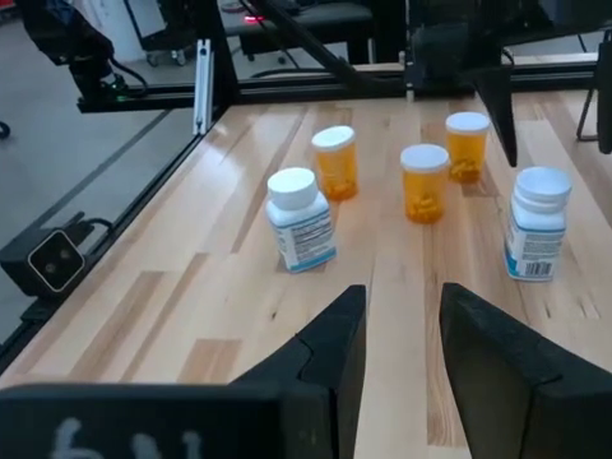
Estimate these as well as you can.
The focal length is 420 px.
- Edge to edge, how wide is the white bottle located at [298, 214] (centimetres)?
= 4.9
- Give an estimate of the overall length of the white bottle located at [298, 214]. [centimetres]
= 8.8
